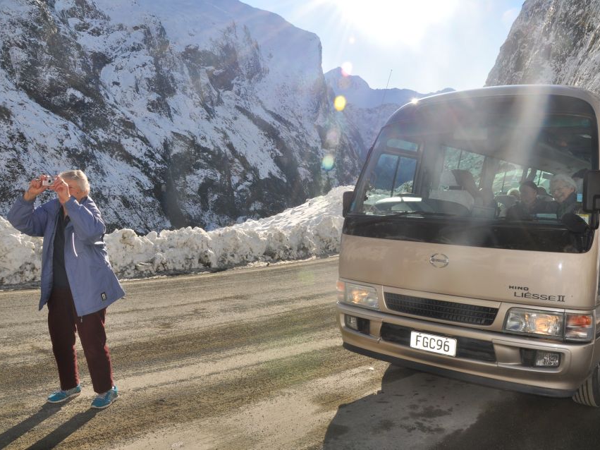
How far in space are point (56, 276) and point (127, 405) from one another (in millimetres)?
1189

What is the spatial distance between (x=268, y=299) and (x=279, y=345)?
91.7 inches

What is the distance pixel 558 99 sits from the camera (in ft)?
12.3

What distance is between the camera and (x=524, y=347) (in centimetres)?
331

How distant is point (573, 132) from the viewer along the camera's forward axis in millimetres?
3716

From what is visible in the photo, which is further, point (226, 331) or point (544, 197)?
point (226, 331)

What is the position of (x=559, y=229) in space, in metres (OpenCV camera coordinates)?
(1.82, 0.03, 3.30)

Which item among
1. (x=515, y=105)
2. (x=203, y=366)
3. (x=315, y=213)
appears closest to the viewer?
(x=515, y=105)

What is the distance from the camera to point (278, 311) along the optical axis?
7008mm

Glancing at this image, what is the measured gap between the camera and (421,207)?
158 inches

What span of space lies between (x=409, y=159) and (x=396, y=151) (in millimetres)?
188

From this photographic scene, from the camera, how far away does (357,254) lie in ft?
13.6

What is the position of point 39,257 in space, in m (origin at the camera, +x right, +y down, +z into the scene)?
(-4.58, 0.57, 8.57)

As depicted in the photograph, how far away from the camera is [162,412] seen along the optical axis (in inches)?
150

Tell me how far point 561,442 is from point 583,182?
1.88m

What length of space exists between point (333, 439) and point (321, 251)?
33.8 ft

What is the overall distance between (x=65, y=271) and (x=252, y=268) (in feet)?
23.3

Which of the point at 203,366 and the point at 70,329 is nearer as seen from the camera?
the point at 70,329

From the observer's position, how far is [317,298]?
779cm

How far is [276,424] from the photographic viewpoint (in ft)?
11.8

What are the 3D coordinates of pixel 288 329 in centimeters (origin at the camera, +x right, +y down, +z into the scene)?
(-14, 133, 607)

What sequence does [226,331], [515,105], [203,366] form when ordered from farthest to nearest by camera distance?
[226,331] > [203,366] > [515,105]

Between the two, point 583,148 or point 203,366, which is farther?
point 203,366
